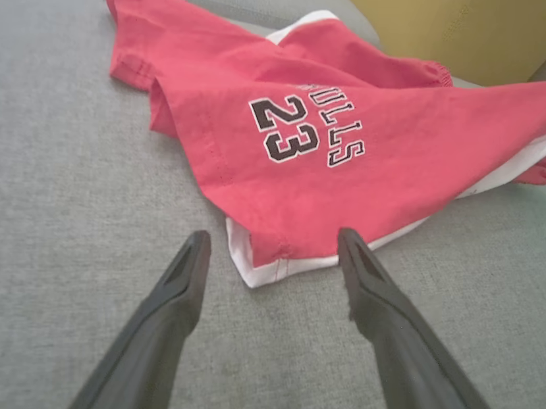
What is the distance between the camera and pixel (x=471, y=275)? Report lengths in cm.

18.7 centimetres.

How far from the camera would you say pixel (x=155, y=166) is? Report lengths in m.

0.162 metres.

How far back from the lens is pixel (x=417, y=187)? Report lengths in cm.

18.4 centimetres.

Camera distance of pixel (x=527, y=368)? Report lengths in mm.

164 millimetres.

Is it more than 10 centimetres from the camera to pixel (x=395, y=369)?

No.

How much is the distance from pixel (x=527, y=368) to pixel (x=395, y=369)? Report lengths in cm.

15.8 centimetres.

